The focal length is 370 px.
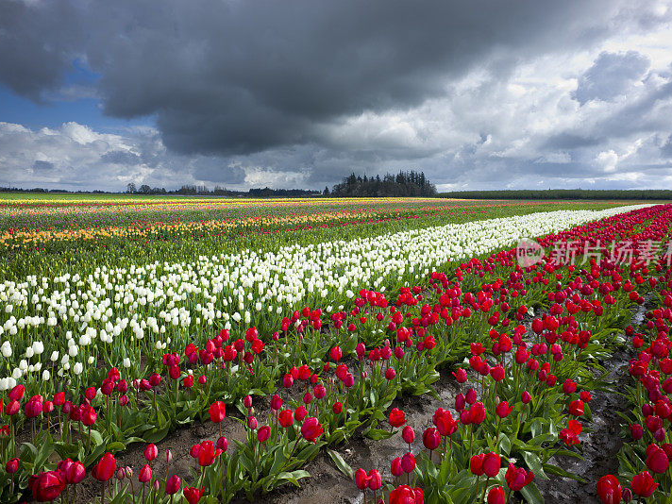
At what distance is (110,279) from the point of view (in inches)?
348

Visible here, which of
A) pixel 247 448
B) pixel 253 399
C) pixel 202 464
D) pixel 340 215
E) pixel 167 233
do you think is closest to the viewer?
pixel 202 464

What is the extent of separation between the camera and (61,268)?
29.5ft

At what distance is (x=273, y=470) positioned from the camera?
295cm

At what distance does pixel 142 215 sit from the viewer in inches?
1156

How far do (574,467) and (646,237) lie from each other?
12103 mm

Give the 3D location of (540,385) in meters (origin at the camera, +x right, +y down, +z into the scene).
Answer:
(2.32, 1.51, 4.15)

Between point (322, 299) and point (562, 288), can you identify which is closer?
point (322, 299)

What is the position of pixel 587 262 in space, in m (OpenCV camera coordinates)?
(7.45, 0.32, 10.80)

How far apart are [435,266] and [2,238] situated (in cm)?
1698

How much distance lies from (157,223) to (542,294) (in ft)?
70.3

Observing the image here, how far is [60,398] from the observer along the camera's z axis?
2.89 meters

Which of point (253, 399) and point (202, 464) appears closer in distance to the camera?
point (202, 464)

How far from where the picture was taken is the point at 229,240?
16.2 m

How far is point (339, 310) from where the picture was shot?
22.0 ft

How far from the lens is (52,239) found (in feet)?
51.7

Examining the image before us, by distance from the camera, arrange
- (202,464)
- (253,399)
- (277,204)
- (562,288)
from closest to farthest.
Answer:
(202,464), (253,399), (562,288), (277,204)

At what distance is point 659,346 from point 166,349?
568cm

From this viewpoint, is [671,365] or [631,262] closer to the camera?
[671,365]

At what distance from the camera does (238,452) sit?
3026 mm

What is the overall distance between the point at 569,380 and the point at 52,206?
51908 mm

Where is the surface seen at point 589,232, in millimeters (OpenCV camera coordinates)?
(11120, -845, 15989)

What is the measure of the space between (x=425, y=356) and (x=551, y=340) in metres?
1.52
